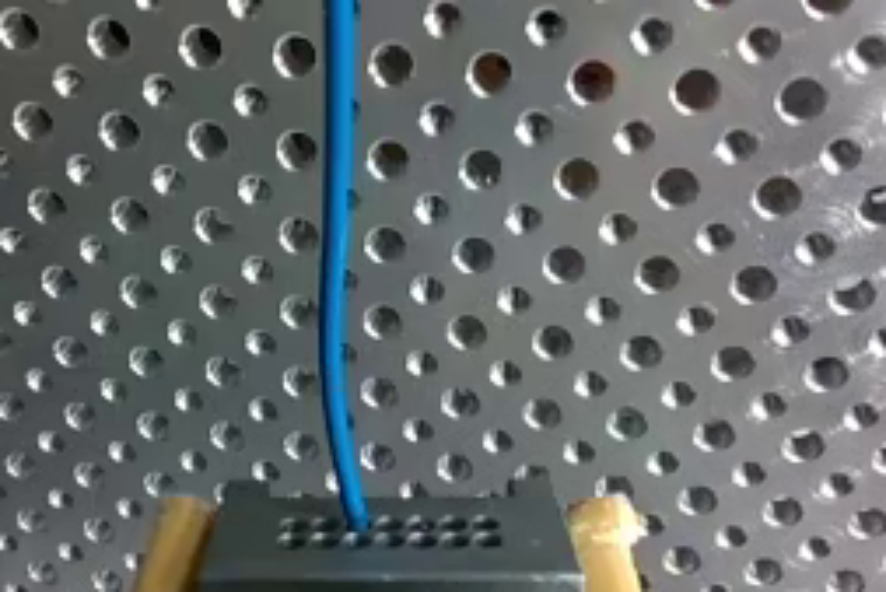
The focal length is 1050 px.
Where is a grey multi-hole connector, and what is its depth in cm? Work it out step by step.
Position in the image: (443, 583)
Opposite edges: (204, 571), (575, 566)
Span in pixels = √((575 − 204)² + (571 − 566)²) = 371 px
True span ≈ 4.1 cm
Depth = focal length × true span / span in pixels = 1050 × 4.1 / 371 = 11.6 cm
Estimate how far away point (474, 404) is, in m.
0.259
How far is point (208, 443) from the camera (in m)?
0.277
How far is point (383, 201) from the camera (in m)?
0.231
